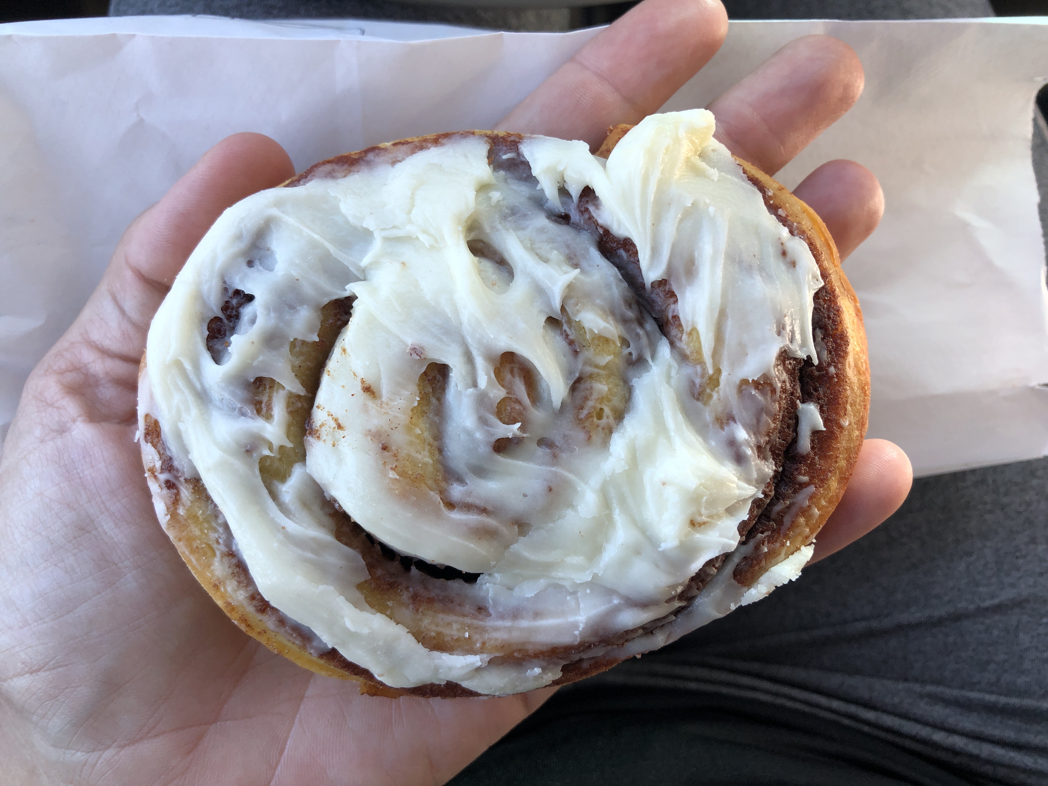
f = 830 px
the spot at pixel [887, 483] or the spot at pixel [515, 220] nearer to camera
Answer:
The spot at pixel [515, 220].
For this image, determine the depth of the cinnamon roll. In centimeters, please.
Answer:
Approximately 13.8 cm.
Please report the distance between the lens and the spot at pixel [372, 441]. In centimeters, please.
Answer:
Approximately 13.5 cm.
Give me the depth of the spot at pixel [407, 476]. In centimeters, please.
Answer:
Approximately 13.5 cm.
